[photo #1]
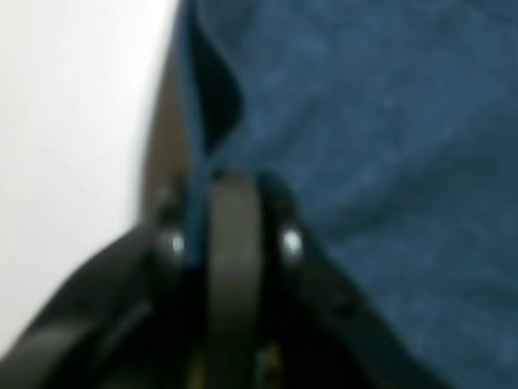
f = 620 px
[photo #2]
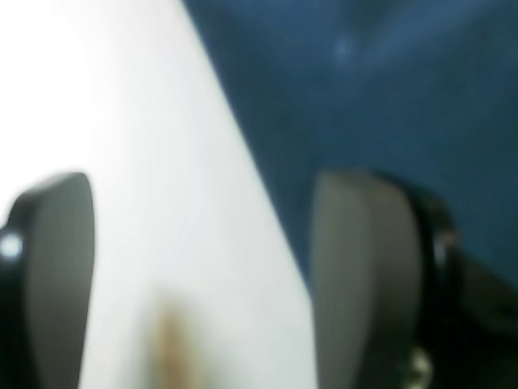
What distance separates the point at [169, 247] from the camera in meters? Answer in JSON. {"estimate_m": 0.136}
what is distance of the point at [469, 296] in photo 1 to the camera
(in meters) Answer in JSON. {"estimate_m": 0.146}
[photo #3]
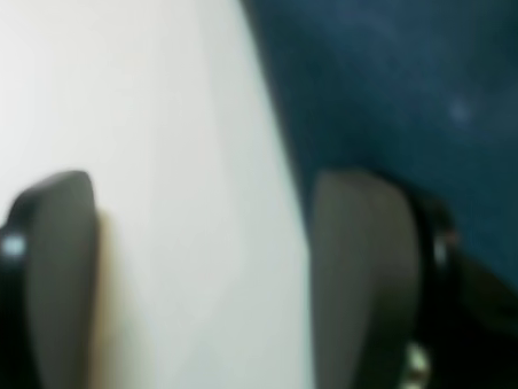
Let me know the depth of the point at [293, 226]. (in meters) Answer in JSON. {"estimate_m": 0.131}
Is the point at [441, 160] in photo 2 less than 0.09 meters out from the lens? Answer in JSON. {"estimate": false}
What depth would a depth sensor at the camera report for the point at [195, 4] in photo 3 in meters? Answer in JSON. {"estimate_m": 0.139}
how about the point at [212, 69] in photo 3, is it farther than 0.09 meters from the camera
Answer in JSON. {"estimate": true}
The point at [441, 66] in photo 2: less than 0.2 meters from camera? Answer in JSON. {"estimate": true}
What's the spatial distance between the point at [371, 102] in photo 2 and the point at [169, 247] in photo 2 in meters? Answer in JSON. {"estimate_m": 0.060}
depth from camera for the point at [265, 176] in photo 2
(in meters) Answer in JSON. {"estimate_m": 0.143}
